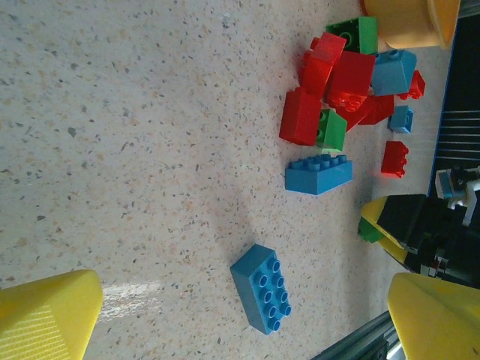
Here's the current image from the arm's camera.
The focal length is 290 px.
In normalised coordinates running from -1 at the left edge to +1 at the right edge, is the blue brick at <313, 175>'s horizontal coordinate negative or positive? Positive
If the items were numbered upward starting from the bottom of the picture, which of the blue lego at <256, 273> or the blue brick at <313, 175> gets the larger number? The blue brick
Which way should a virtual pan shift the view, left or right, so that the blue brick at <313, 175> drifts toward the edge? Left
